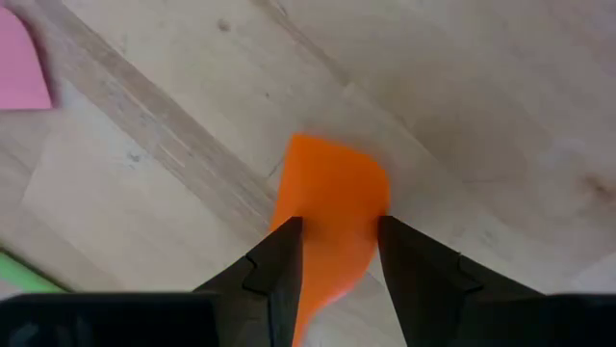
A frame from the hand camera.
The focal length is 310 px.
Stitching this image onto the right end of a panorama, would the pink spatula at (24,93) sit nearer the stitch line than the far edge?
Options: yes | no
yes
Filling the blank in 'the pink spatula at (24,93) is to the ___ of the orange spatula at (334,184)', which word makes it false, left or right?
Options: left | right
right
